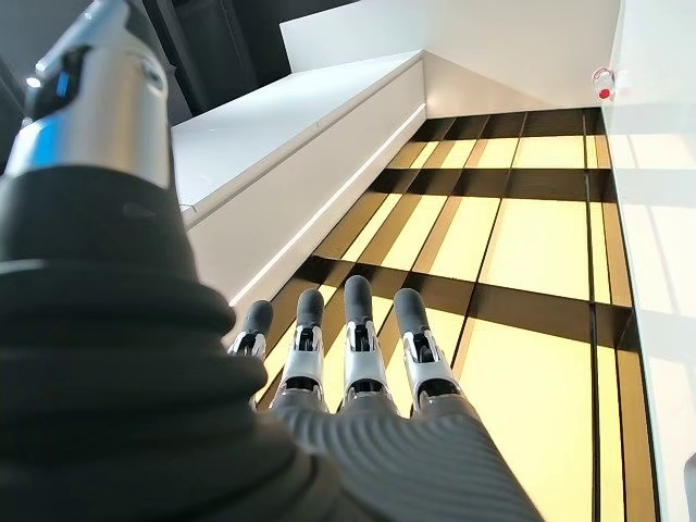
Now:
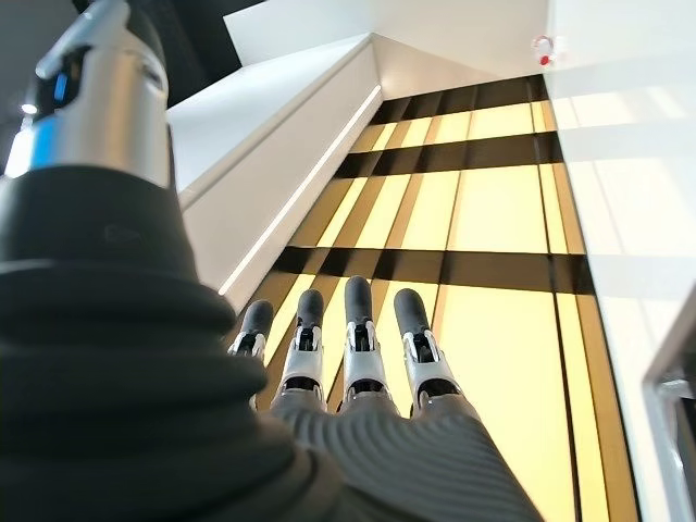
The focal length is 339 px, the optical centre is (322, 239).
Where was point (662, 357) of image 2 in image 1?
out of view
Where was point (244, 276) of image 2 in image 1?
[265, 281]
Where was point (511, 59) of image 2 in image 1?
[568, 88]
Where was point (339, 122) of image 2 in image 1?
[379, 136]
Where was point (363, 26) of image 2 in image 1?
[416, 43]
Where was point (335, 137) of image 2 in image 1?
[373, 151]
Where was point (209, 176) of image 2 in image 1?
[244, 179]
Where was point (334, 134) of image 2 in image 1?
[372, 148]
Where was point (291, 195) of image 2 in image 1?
[322, 204]
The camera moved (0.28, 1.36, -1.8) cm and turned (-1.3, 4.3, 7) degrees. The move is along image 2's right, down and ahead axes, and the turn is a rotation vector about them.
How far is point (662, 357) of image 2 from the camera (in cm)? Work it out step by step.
In image 1: out of view, so can't triangulate
Depth ≈ 40.5 cm
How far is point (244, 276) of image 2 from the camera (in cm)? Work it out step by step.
In image 1: (265, 281)
Lens distortion: small
Corrected for the turn = (265, 281) rotated by (1.3, -4.3, -7) degrees = (244, 282)
Shift in y = 282 - 276 = 6 px, too small to triangulate
Depth ≈ 92.4 cm
